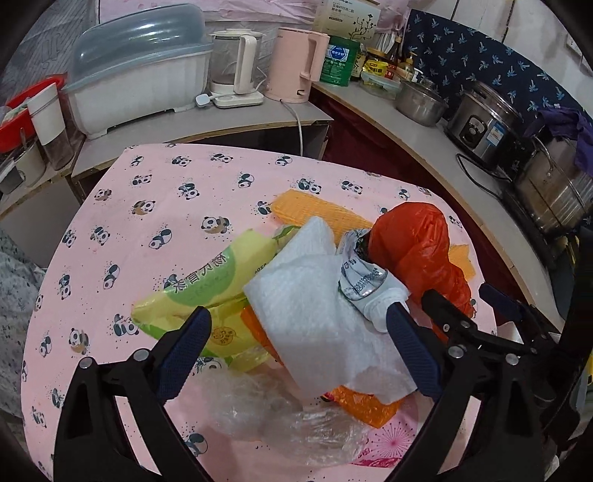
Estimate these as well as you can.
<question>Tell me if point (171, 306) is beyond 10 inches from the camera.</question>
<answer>No.</answer>
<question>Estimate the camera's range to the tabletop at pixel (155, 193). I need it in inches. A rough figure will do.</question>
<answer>11 inches.</answer>
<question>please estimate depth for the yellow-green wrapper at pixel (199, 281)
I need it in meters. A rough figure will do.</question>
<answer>About 0.15 meters.</answer>
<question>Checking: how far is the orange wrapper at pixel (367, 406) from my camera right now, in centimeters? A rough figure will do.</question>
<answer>Roughly 12 centimeters.</answer>
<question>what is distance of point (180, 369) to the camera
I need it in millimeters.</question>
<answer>About 74 millimeters from the camera.</answer>
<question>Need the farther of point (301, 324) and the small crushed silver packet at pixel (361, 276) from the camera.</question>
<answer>The farther one is the small crushed silver packet at pixel (361, 276).</answer>
